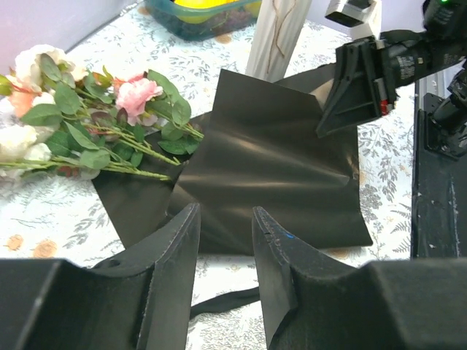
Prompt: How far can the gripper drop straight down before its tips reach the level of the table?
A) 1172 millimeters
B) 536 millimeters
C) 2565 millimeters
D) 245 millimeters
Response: D

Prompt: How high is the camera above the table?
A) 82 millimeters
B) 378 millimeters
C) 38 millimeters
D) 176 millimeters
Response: B

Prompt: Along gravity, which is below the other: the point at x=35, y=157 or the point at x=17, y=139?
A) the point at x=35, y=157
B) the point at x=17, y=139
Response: A

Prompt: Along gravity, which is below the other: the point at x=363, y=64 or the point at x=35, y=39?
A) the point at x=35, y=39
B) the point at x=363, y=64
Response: A

